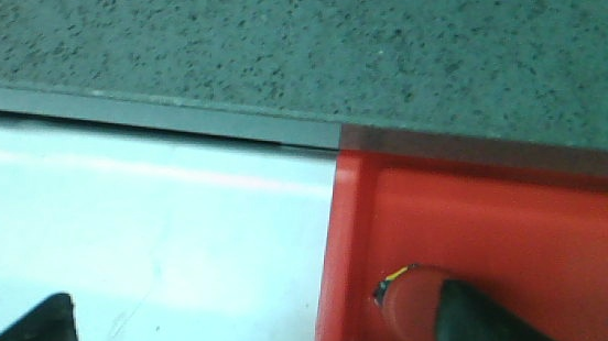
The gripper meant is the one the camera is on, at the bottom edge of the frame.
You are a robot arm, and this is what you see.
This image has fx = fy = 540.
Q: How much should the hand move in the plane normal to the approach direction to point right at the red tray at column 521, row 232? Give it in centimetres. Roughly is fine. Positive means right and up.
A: [14, -6]
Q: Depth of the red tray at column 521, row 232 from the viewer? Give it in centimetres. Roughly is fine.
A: 30
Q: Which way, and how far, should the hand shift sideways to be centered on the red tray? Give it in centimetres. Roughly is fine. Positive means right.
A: 14
